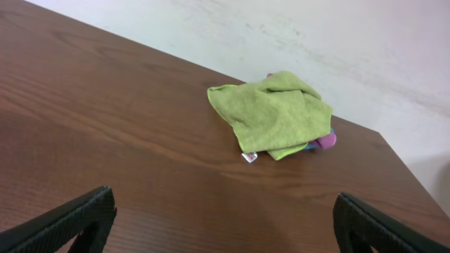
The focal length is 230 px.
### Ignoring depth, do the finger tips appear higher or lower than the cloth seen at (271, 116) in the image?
lower

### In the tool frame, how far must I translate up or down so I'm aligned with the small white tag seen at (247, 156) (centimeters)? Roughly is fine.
down by 14cm

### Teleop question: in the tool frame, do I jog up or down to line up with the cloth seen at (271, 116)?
down

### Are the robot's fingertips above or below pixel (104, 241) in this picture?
above

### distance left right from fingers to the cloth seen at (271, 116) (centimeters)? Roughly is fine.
right by 8cm

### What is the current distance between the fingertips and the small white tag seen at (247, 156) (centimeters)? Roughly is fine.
30cm

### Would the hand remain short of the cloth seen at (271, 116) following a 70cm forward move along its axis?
no

